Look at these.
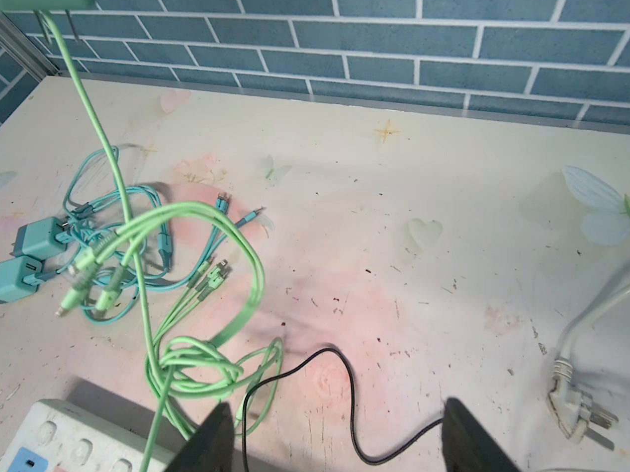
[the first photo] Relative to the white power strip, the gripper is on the right.
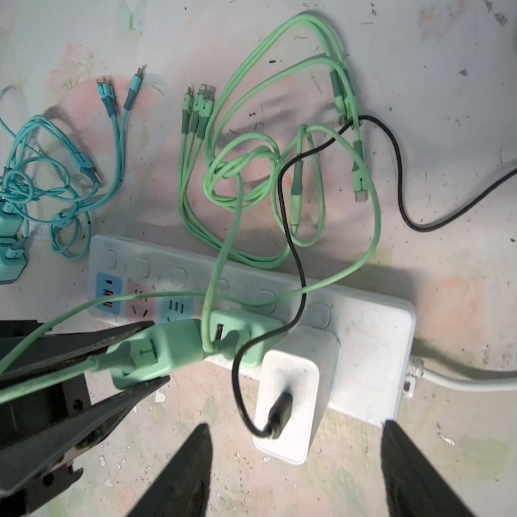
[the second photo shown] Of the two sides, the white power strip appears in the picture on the right.
